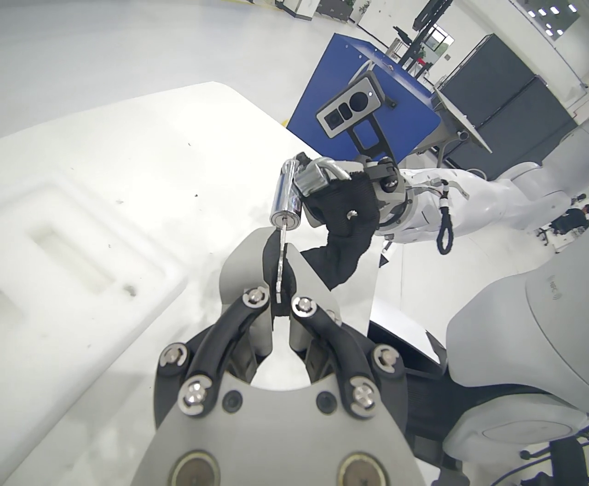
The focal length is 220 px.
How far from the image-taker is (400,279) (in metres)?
1.608

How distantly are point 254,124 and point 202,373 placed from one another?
1.944ft

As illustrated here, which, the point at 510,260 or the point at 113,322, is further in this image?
the point at 510,260

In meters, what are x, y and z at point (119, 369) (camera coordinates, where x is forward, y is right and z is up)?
(0.203, -0.157, -0.119)

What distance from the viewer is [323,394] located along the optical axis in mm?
62

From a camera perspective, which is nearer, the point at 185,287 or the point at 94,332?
the point at 94,332

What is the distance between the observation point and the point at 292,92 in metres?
2.371

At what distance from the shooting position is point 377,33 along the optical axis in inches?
195.52

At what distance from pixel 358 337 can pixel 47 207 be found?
1.021 feet

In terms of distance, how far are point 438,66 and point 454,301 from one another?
17.521 feet

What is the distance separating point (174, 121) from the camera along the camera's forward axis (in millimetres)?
424

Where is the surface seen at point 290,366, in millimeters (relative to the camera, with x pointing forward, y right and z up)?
(277, 11, -153)

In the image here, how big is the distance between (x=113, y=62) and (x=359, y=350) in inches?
86.20

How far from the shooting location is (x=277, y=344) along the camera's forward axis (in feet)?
0.933

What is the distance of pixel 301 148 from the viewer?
1.915 feet

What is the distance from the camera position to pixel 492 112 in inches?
102.47

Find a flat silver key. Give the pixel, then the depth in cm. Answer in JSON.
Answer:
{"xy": [280, 270], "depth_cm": 12.2}

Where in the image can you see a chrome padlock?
(288,198)
